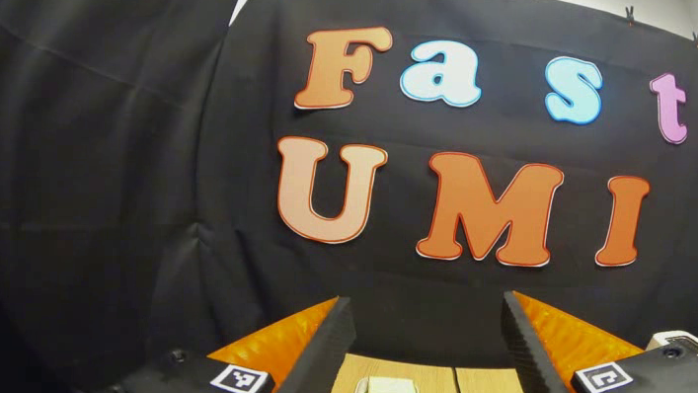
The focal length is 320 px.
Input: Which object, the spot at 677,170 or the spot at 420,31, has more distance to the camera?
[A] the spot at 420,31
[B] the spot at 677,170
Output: A
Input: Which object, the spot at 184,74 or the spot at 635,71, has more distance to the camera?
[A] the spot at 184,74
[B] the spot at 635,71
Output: A
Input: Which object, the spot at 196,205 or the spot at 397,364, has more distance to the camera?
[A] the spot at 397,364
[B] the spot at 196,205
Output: B
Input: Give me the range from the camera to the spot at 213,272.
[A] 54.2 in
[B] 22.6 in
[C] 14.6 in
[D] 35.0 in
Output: D
